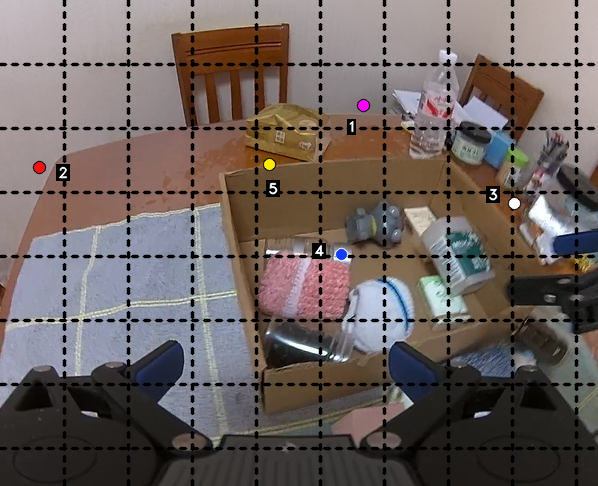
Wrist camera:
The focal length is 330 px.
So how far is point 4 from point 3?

43.4 cm

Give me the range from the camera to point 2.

94.3 cm

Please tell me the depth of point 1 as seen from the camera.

126.6 cm

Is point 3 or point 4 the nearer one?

Point 4

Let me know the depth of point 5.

53.4 cm

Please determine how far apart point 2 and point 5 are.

103.2 cm

